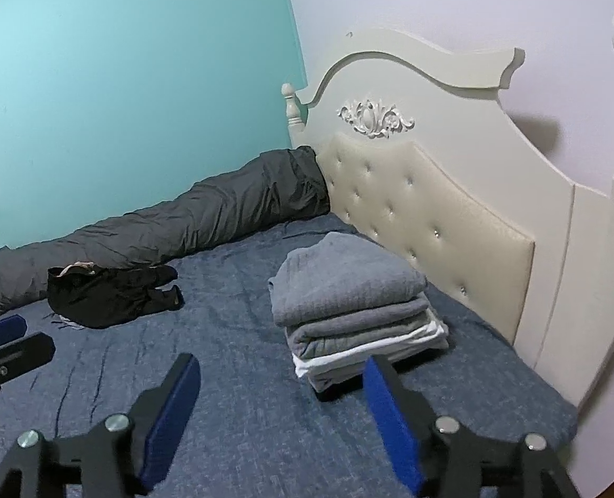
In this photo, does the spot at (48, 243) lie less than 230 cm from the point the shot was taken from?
yes
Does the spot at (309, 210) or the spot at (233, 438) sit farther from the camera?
The spot at (309, 210).
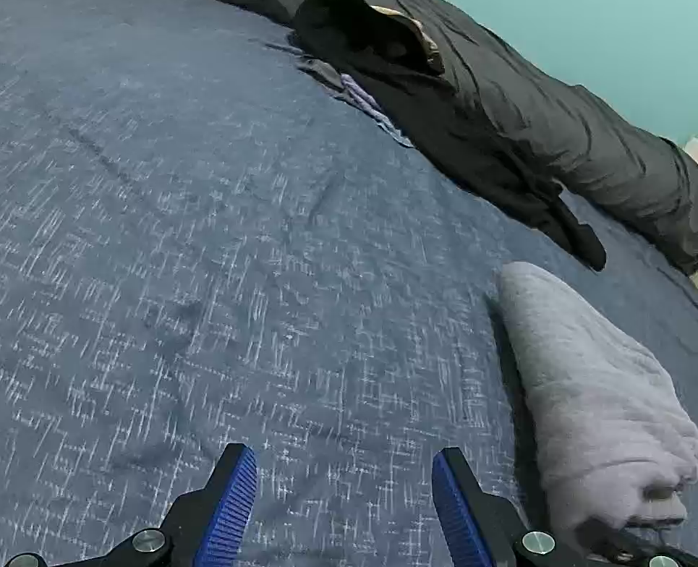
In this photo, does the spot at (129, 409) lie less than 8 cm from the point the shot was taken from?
no
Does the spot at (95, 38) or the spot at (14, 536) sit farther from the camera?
The spot at (95, 38).
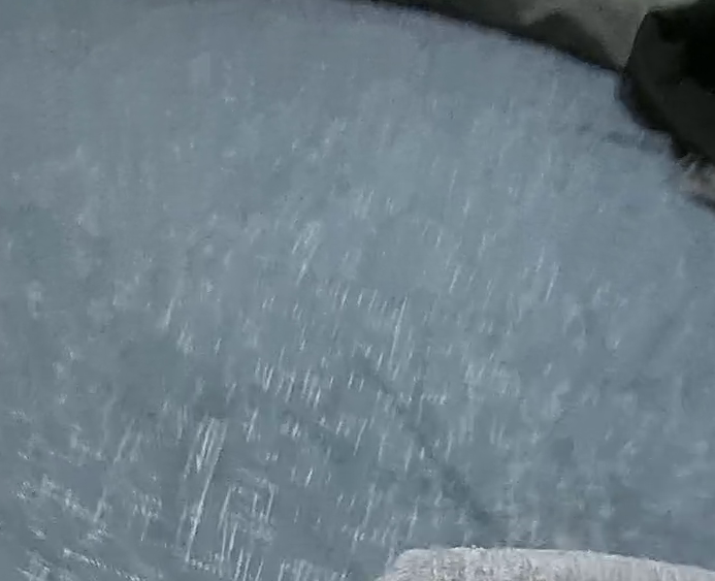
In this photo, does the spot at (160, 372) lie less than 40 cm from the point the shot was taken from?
yes
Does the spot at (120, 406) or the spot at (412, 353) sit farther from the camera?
The spot at (412, 353).
